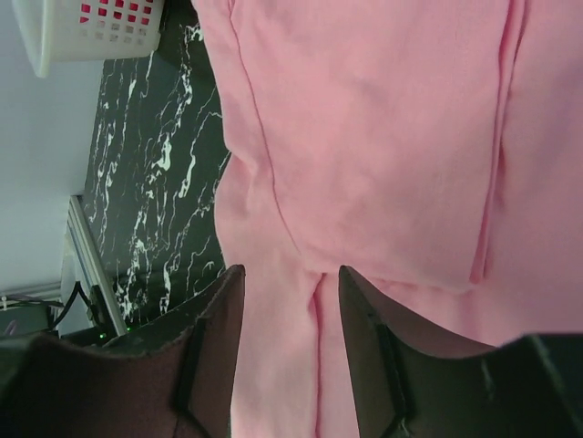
Looking at the gripper, is the pink cloth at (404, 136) off to its left or its right? Answer in JSON. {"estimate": "right"}
Forward distance along the gripper's axis, fingertips to the pink cloth, in mm? No need to be exact. Answer in JSON. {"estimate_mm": 63}
